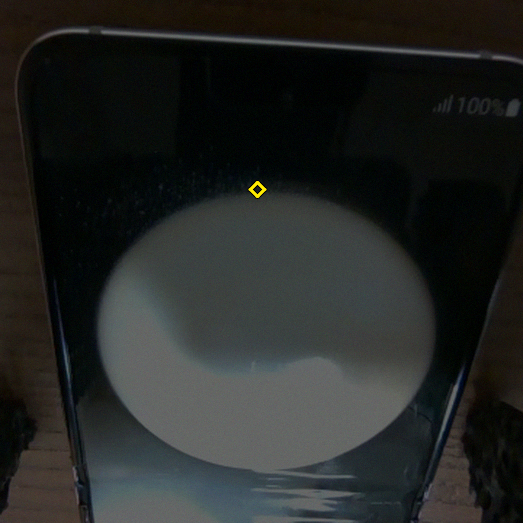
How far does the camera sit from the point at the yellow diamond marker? 6.8 cm.
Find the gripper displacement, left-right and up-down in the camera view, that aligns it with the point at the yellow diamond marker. Right 0.3 cm, up 5.2 cm.
